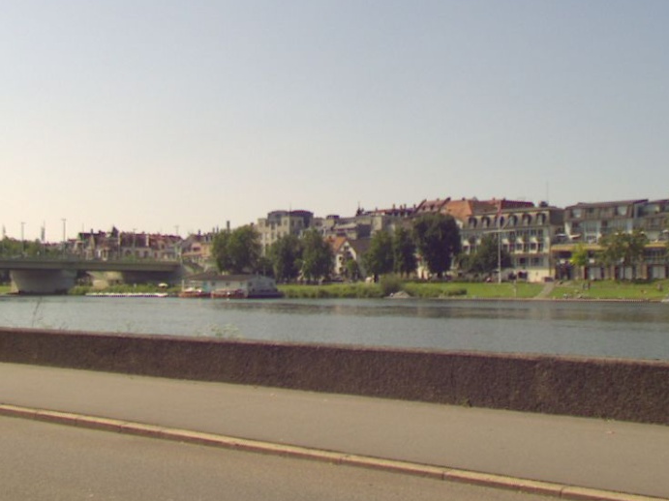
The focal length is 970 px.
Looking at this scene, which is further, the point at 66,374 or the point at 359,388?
the point at 66,374

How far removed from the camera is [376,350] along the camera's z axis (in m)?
11.6

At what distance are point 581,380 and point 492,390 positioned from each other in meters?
1.00

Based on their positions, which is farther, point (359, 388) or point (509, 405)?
point (359, 388)

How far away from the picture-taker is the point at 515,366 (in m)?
10.3

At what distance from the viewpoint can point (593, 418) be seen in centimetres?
971

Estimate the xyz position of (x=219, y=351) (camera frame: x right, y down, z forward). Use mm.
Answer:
(-1573, 1335, 13033)

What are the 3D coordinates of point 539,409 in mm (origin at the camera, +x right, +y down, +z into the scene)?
(2112, 1599, 10074)

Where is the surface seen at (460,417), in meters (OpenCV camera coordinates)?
(1.31, 1.70, 10.17)

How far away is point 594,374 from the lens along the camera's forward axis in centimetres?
973

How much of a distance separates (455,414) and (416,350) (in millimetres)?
1317

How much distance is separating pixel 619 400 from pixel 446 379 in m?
1.96

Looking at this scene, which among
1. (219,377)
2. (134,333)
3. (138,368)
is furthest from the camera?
(134,333)

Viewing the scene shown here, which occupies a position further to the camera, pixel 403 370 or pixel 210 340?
pixel 210 340

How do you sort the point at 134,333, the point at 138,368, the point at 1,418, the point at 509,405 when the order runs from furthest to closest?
the point at 134,333, the point at 138,368, the point at 1,418, the point at 509,405

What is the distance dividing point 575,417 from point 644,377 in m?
0.84

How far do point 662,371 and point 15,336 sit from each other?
35.8 feet

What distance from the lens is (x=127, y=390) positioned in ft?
42.0

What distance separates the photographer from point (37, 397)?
12192mm

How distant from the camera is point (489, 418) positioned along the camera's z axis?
10.1 m

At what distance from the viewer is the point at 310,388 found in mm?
12000

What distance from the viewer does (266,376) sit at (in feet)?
40.7

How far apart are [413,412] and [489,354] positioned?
111cm
